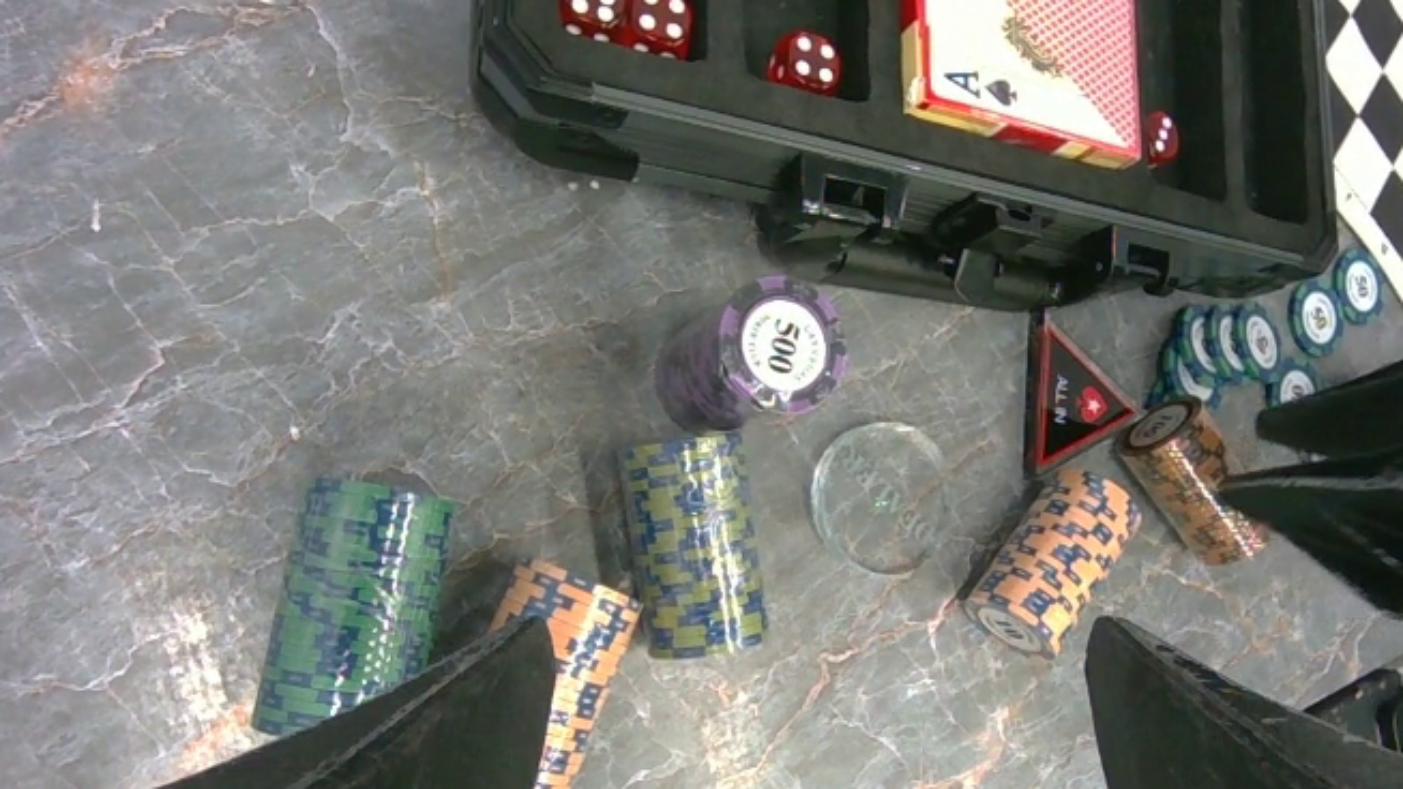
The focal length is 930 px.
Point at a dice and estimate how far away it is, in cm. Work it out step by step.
Position in the image: (805, 58)
Opposite edges: (775, 52), (841, 70)
Size in the image = √((841 − 775)² + (70 − 52)²) = 68 px
Real size ≈ 2.1 cm
Depth = focal length × real size ÷ size in the image = 930 × 2.1 ÷ 68 = 28.7 cm
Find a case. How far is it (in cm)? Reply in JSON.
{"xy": [912, 209], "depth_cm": 30.9}
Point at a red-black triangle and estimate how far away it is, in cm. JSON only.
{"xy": [1084, 408], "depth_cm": 39.1}
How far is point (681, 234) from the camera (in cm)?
32.0
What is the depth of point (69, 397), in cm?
24.2
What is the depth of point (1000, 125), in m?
0.292
